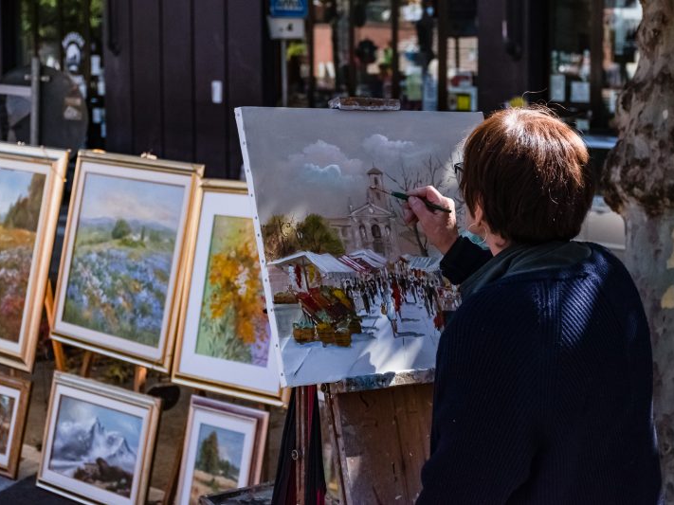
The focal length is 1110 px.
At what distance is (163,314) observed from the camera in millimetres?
3960

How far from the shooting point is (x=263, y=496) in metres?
3.08

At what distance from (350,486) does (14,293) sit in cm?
243

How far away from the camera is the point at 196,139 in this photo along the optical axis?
413 inches

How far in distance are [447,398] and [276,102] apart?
342 inches

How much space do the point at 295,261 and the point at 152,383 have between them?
3.44 meters

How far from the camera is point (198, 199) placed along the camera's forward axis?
388 centimetres

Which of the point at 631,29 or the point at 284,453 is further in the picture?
the point at 631,29

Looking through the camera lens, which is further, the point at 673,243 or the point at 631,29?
the point at 631,29

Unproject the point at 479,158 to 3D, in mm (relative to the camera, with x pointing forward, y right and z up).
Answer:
(1832, 234, 155)

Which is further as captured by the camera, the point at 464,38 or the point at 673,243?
the point at 464,38

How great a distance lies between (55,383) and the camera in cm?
431

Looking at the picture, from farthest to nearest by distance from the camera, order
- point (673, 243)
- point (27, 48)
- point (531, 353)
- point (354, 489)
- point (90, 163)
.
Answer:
point (27, 48), point (90, 163), point (673, 243), point (354, 489), point (531, 353)

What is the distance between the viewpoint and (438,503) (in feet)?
5.78

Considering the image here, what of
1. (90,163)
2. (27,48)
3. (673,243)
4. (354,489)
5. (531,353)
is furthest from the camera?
(27,48)

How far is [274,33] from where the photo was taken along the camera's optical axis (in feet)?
31.8

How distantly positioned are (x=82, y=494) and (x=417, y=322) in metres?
1.94

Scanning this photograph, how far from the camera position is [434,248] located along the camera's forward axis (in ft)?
9.28

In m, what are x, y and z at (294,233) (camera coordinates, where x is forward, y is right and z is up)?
(2.66, -0.10, 0.05)

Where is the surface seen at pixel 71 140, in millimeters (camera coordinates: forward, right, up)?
(7885, -1872, 789)

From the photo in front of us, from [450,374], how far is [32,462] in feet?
11.6

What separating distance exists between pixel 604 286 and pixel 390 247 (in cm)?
99

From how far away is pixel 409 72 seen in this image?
9.51m
